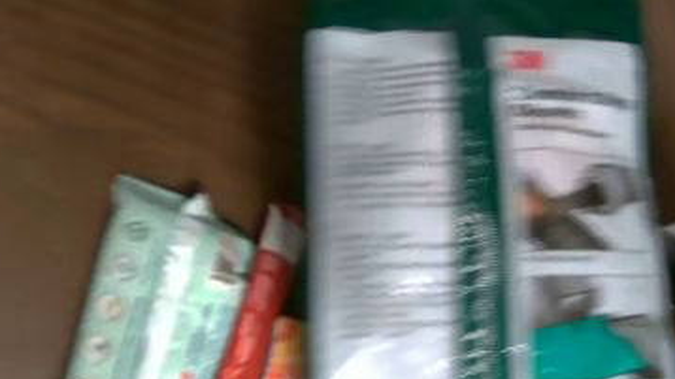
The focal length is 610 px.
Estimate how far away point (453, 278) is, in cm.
22.3
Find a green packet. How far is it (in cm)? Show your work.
Position in the image: (174, 263)
Endpoints: (88, 305), (224, 350)
Size in pixels = √((224 − 88)² + (350 − 305)²) = 143 px
Physical size ≈ 6.4 cm
Distance from the camera = focal length × physical size ÷ size in pixels = 610 × 6.4 ÷ 143 = 27.3 cm
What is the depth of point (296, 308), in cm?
30.5
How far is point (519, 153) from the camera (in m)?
0.229
